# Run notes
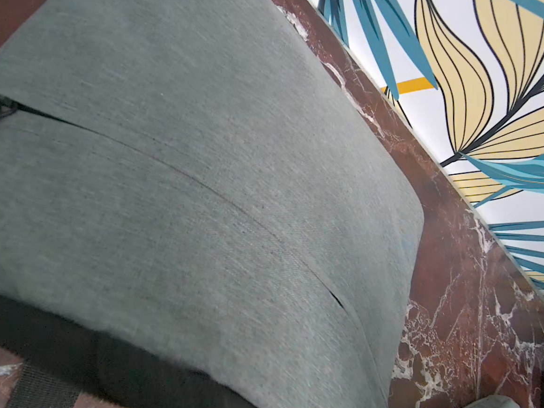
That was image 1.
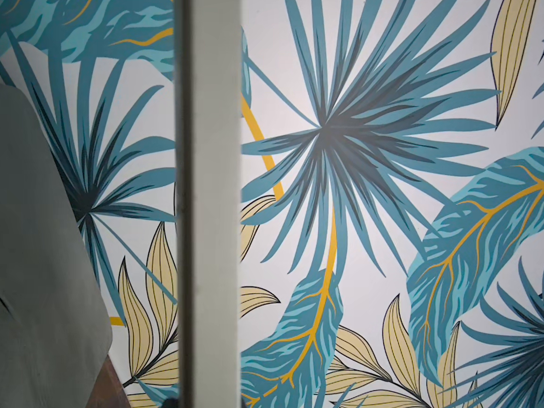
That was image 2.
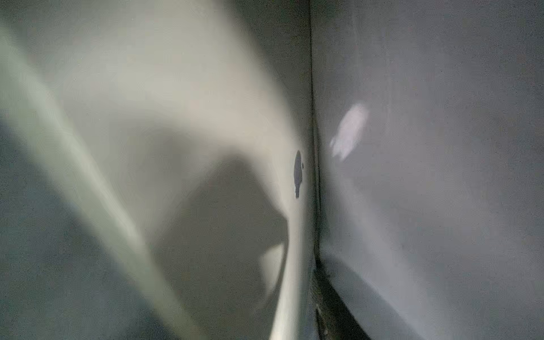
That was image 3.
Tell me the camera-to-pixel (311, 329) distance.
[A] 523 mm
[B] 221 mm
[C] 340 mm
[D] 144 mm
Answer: D
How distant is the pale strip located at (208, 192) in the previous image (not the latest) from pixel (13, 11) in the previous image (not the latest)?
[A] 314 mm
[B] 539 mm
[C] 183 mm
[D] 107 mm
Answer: B
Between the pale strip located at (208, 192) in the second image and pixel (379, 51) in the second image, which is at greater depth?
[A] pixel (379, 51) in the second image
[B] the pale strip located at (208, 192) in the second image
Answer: A
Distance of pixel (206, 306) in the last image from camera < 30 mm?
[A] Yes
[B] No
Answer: B
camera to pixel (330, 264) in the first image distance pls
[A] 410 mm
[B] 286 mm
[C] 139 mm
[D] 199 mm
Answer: D
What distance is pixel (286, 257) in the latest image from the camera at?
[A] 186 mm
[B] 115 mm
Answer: B
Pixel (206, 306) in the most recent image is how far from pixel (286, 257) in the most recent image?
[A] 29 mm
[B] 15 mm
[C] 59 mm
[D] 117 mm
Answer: C
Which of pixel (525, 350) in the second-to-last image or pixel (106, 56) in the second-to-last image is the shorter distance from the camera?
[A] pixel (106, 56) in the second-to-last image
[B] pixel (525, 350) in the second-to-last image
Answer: A
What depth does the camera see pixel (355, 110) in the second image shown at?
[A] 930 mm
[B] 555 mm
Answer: B
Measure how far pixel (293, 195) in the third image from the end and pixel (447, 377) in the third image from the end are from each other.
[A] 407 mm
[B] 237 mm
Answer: A
